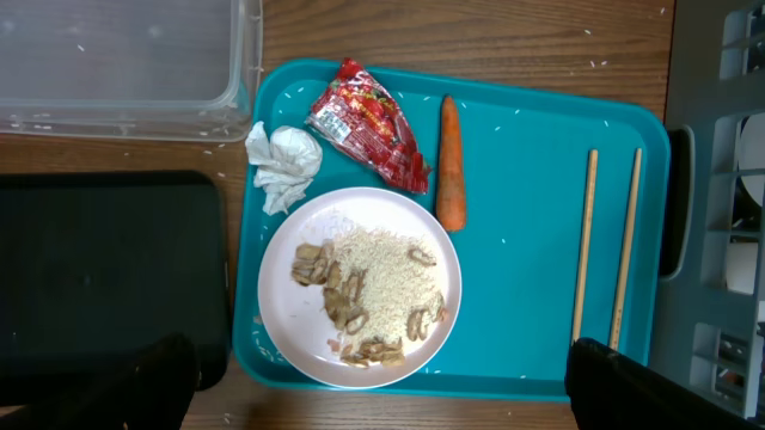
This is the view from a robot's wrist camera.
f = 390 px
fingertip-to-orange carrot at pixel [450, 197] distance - 10.8 inches
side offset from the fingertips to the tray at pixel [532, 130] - Right: 5.9 inches
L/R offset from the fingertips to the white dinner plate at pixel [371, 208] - Left: 0.5 inches
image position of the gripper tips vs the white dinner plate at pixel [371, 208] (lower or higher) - Lower
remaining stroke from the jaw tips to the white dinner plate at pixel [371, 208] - 10.2 inches
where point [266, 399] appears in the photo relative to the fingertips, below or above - Below
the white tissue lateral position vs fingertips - Left: 3.3 inches
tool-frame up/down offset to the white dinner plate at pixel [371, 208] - Down: 3.2 inches
